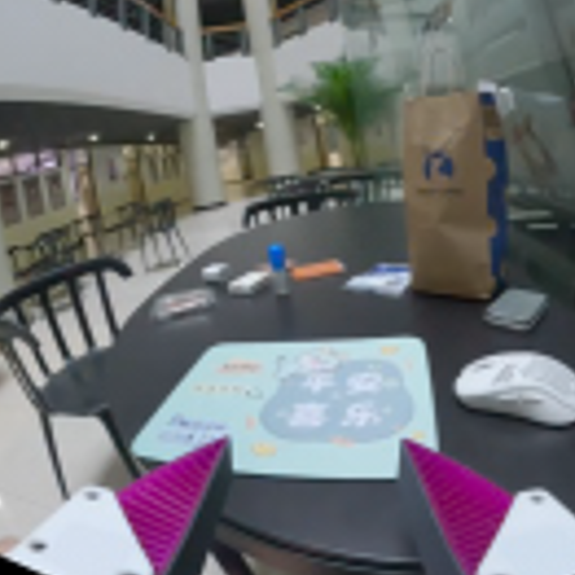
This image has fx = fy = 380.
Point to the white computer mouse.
(524, 388)
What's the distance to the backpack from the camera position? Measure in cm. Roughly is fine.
not visible
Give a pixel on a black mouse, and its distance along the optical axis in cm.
not found
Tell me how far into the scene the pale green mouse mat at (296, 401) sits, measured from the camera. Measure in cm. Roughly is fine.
35
